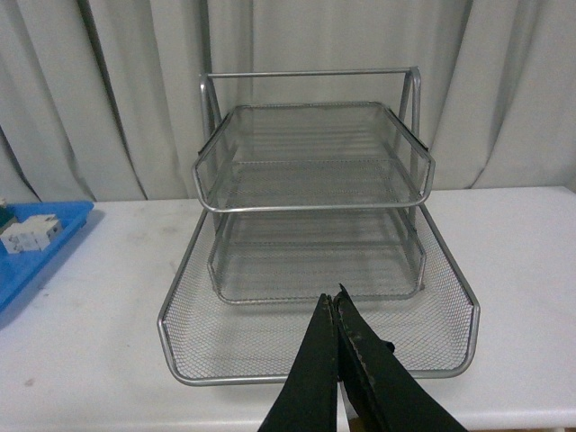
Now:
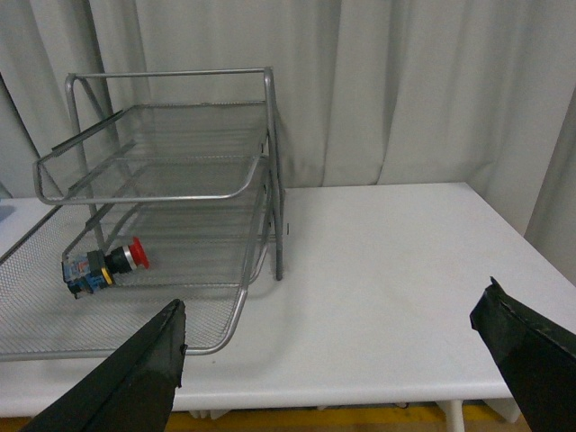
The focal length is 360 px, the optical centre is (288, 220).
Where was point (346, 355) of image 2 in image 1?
hidden
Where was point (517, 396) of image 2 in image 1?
on the gripper
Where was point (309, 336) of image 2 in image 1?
hidden
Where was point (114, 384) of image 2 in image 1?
on the gripper
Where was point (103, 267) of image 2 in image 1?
moved
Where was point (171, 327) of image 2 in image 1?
on the gripper
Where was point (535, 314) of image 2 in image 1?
on the gripper
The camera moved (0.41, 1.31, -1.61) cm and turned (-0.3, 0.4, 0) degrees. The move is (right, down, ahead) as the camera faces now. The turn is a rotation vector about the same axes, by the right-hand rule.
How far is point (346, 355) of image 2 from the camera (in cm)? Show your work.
Same point in image 1: hidden, so can't triangulate
Depth by eye ~ 39.3 cm
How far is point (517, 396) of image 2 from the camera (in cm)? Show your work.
Same point in image 1: it moves with the camera, so can't triangulate
Depth by eye ~ 8.5 cm
